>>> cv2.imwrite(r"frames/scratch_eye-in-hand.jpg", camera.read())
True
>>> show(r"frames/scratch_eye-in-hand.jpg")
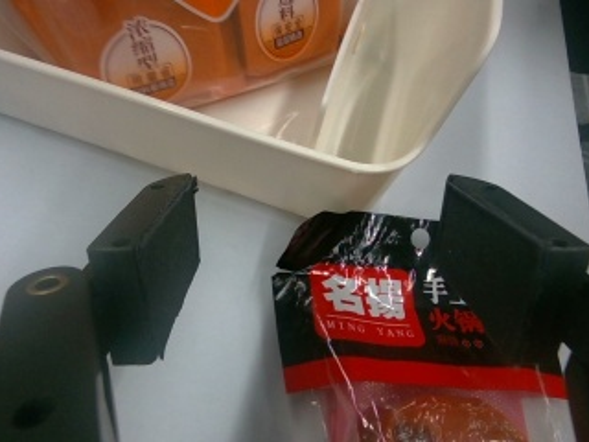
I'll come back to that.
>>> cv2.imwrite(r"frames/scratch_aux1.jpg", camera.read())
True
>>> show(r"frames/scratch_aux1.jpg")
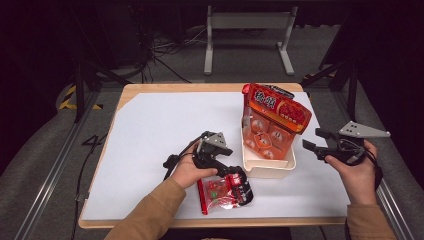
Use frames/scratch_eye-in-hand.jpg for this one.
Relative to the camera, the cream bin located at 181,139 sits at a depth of 14.3 cm.
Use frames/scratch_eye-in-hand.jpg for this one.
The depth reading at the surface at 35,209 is 16.2 cm.
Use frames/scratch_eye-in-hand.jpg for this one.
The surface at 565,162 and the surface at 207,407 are 22.5 cm apart.
